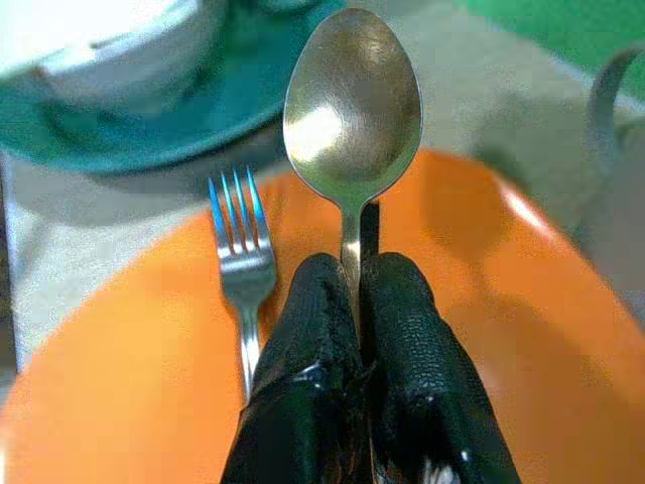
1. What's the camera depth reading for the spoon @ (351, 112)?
12.1 cm
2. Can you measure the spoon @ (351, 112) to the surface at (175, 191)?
13.4 cm
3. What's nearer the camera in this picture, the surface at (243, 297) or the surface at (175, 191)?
The surface at (243, 297)
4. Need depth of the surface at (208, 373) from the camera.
15.9 cm
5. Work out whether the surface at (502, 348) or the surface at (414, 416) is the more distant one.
The surface at (502, 348)
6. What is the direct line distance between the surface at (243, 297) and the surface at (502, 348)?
10.2 cm
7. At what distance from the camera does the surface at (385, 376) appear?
6.3 cm
